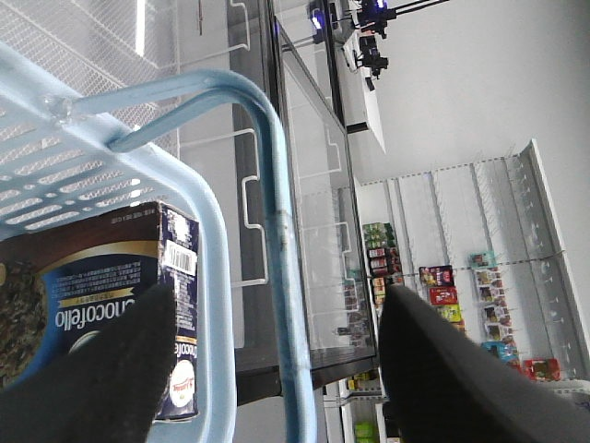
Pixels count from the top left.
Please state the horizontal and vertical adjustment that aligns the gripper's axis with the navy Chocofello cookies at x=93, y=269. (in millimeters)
Left 113 mm, down 68 mm

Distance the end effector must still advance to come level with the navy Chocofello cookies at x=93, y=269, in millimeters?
144 mm

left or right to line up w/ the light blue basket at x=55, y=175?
Left

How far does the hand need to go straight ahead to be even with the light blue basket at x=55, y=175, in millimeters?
166 mm

